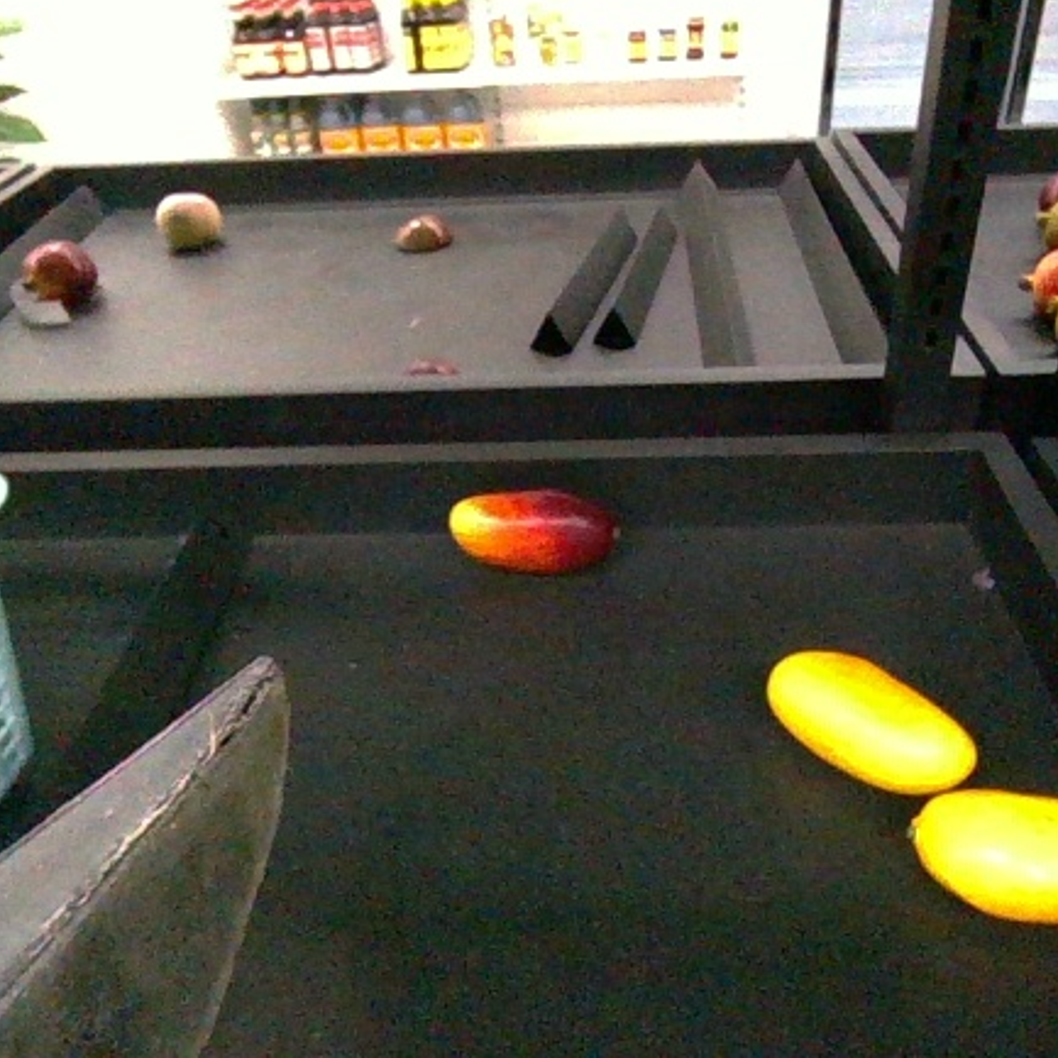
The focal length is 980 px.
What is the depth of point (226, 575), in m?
0.763
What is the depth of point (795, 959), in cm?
49.3
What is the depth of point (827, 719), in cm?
57.4
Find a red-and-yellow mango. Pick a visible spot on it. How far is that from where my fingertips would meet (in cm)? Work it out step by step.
Where the fingertips would meet: at (683, 702), depth ~ 10.0 cm
Red-and-yellow mango: at (529, 531), depth ~ 74.4 cm
Forward = object depth - fingertip depth = 74.4 - 10.0 = 64.4 cm
Right of the fingertips ~ -6.7 cm
Down from the fingertips ~ 1.4 cm
Distance = sqrt(forward**2 + right**2 + down**2) = sqrt(64.4**2 + (-6.7)**2 + 1.4**2) = 64.8 cm
